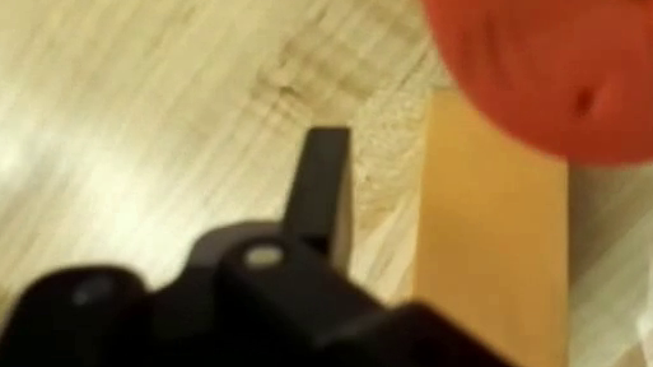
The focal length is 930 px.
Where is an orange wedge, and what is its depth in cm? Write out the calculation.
Position in the image: (494, 226)
Edges: (416, 235), (569, 237)
Size in the image = sqrt((569 - 416)^2 + (237 - 235)^2) = 153 px
True size ≈ 3.8 cm
Distance from the camera = focal length * true size / size in the image = 930 * 3.8 / 153 = 23.1 cm
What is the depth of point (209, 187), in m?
0.26
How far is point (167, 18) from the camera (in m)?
0.25
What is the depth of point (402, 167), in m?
0.26
